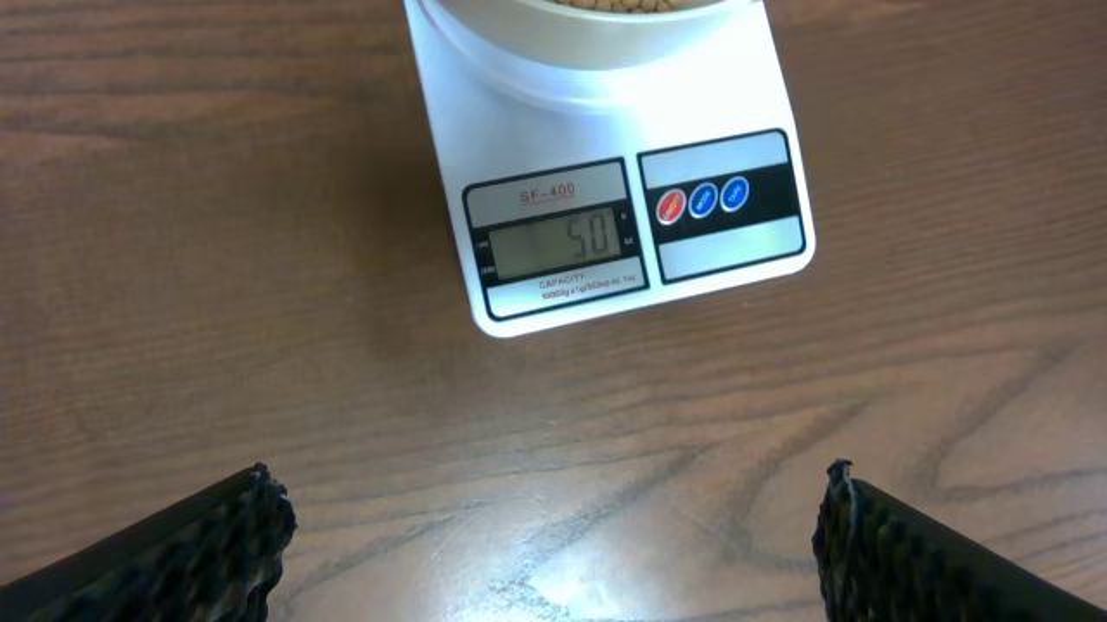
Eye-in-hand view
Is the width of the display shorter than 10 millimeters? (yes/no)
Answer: No.
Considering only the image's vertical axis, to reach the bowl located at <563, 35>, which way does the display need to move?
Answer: Up.
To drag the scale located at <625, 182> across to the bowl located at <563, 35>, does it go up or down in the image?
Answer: Up.
